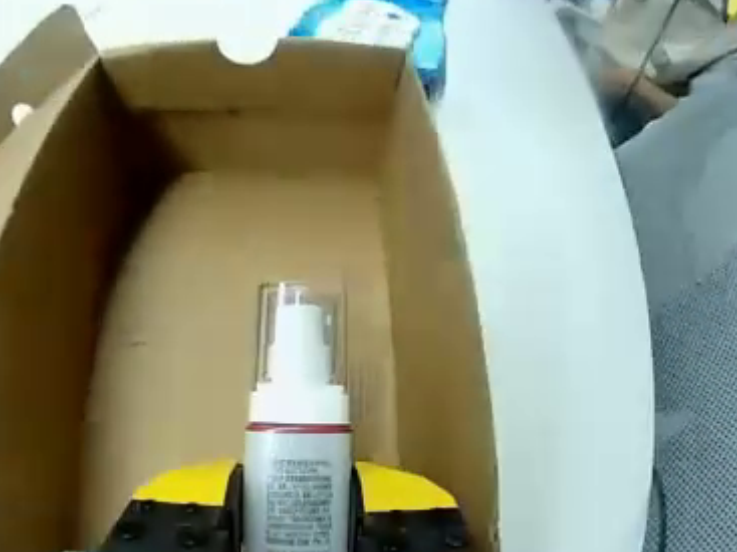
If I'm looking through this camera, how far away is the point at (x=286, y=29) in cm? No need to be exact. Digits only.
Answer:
35
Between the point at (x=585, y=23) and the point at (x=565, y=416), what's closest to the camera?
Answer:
point at (x=565, y=416)
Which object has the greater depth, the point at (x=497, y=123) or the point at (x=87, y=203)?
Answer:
point at (x=497, y=123)
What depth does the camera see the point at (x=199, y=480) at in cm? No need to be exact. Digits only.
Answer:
9
